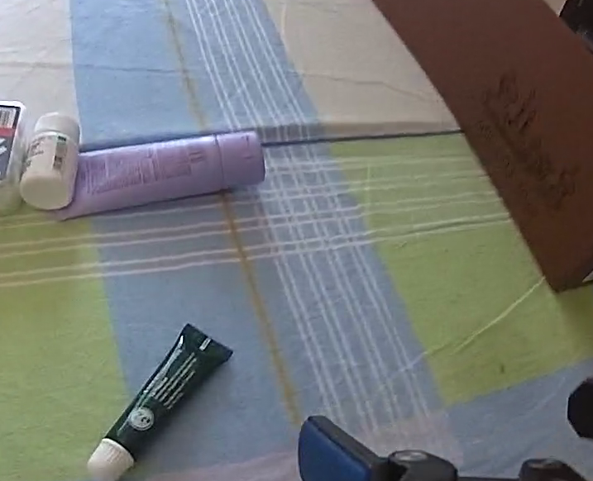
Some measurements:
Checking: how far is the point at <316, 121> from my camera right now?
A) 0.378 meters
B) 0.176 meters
A) 0.378 meters
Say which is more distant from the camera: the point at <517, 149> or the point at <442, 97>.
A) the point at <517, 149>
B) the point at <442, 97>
B) the point at <442, 97>
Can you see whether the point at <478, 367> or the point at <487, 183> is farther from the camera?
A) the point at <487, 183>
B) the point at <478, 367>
A) the point at <487, 183>
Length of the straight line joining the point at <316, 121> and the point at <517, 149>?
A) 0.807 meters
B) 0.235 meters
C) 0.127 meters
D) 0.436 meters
C) 0.127 meters
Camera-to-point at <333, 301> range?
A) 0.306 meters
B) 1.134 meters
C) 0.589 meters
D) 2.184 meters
A) 0.306 meters
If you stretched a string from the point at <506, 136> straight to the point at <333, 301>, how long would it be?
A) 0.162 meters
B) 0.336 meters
A) 0.162 meters
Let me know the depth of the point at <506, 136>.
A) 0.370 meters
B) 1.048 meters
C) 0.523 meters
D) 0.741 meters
A) 0.370 meters
